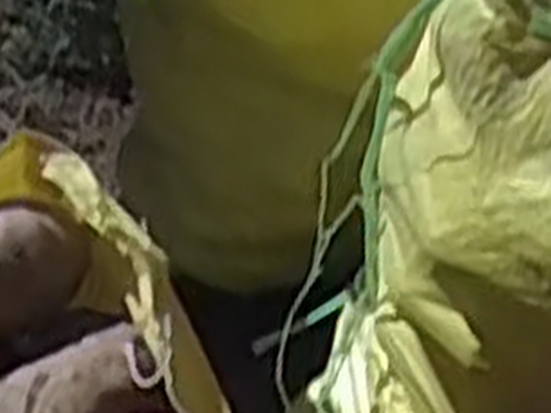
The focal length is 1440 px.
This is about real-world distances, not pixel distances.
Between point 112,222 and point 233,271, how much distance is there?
1.03 metres

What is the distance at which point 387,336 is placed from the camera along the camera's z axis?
47.46 inches

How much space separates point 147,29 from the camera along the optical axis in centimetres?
148.4

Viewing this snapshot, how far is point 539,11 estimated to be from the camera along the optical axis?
2.804ft

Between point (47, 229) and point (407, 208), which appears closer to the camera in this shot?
point (47, 229)

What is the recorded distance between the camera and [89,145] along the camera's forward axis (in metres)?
2.19

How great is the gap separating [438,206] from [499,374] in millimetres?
130

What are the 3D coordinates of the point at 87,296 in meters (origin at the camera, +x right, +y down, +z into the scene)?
(-0.101, 0.049, 0.802)

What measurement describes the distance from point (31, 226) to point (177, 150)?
2.854 ft

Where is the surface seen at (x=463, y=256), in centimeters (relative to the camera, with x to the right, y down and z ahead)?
(12.0, 3.2, 91.8)

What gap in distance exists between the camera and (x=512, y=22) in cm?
86.7

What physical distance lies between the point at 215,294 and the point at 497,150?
37.04 inches

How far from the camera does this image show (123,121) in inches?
84.94

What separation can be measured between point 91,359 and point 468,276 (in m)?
0.28

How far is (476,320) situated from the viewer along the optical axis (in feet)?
3.13

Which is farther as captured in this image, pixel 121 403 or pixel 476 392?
pixel 476 392

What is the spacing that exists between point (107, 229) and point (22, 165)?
7.6 centimetres

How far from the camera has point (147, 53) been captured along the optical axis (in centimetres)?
152.3

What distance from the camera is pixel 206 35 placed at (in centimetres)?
145.9

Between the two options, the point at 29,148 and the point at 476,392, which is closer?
the point at 29,148

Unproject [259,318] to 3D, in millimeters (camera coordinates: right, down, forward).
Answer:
(-19, 139, 1806)
